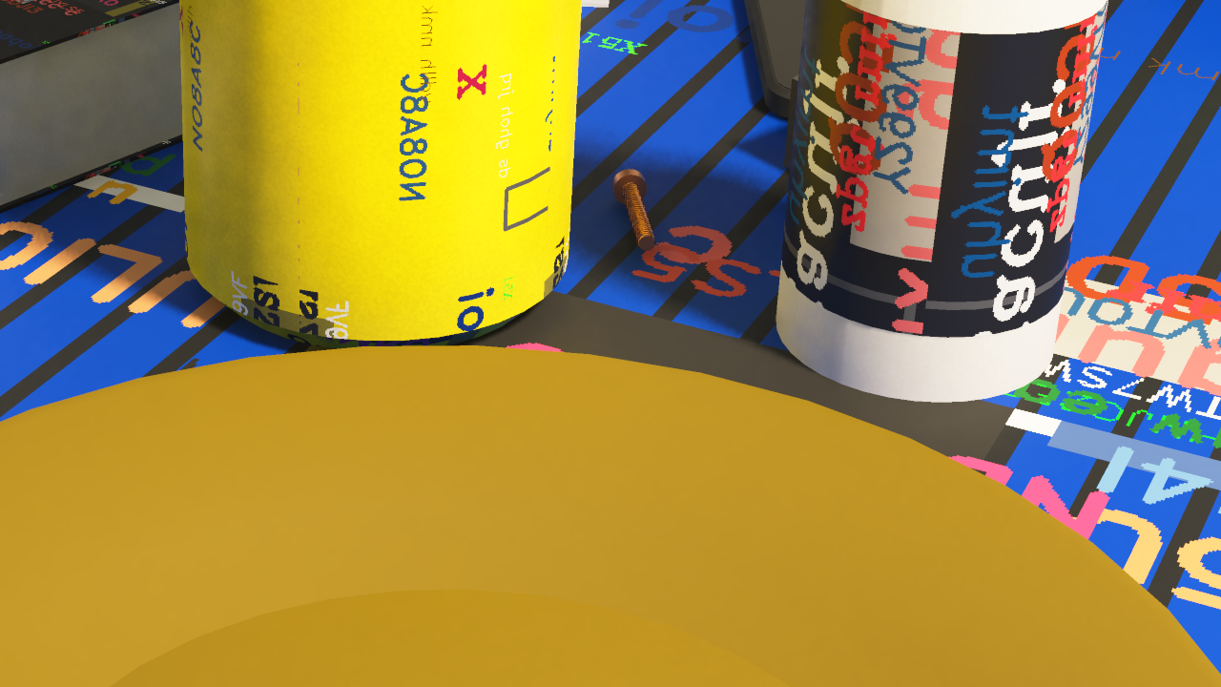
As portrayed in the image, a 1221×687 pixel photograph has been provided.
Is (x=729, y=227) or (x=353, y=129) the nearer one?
(x=353, y=129)

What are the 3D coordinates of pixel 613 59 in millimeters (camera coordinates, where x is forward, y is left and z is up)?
(682, -1, 72)

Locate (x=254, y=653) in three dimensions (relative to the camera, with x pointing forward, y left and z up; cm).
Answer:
(44.6, 5.9, -5.2)

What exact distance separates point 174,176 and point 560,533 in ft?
0.585

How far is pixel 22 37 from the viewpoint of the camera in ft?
1.917

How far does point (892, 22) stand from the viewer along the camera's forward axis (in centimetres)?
50.3

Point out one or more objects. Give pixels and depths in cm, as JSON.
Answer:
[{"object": "bolt", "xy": [632, 197], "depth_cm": 60.0}]

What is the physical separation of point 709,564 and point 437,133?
0.347ft

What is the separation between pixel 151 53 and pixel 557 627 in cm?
21.4

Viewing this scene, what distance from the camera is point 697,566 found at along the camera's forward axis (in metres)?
0.468

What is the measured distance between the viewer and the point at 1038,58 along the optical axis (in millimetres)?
505

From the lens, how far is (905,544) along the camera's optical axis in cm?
46.2

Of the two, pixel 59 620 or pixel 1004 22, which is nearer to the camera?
pixel 59 620

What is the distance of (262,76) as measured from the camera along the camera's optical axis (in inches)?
20.23

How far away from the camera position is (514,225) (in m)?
0.537

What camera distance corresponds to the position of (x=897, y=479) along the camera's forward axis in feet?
1.550

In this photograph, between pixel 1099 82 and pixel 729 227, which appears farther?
pixel 1099 82

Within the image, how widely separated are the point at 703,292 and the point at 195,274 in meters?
0.108
